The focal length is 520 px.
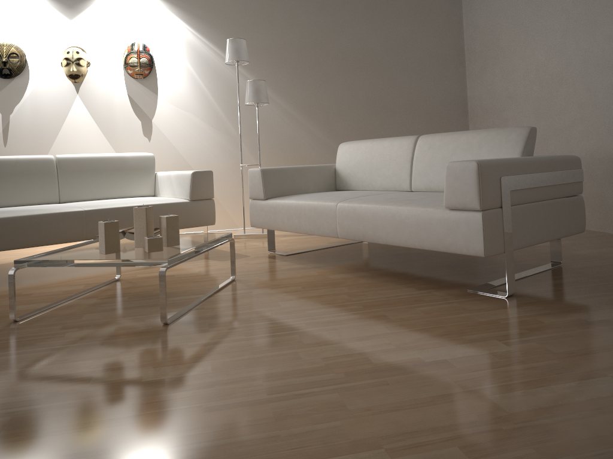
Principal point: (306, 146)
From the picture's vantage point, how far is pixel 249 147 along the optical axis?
496cm

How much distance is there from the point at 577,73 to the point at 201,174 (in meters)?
2.90

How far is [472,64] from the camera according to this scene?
5.39m

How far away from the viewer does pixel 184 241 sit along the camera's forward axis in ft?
8.21

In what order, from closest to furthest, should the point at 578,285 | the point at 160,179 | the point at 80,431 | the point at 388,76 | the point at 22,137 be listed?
the point at 80,431 → the point at 578,285 → the point at 160,179 → the point at 22,137 → the point at 388,76

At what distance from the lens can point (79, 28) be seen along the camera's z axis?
15.3 ft

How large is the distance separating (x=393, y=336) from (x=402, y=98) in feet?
12.4

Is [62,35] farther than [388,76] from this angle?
No

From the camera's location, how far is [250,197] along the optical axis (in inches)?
136

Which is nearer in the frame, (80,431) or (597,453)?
(597,453)

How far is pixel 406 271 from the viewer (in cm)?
277

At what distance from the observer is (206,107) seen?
192 inches

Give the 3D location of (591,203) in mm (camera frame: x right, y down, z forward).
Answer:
(2104, 427, 3875)

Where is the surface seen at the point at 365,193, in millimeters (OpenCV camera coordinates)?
(350, 283, 3111)

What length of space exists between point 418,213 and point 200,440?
1451mm

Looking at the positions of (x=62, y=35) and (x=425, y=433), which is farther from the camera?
(x=62, y=35)

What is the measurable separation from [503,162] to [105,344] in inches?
67.0

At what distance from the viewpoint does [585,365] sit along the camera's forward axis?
1.46 meters

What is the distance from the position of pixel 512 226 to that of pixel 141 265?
1.54 meters

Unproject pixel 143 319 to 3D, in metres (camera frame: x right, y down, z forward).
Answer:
(-0.65, 0.70, 2.11)

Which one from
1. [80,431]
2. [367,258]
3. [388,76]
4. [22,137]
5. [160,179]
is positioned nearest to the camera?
[80,431]

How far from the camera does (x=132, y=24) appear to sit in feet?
15.6

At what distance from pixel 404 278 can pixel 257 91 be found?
87.6 inches
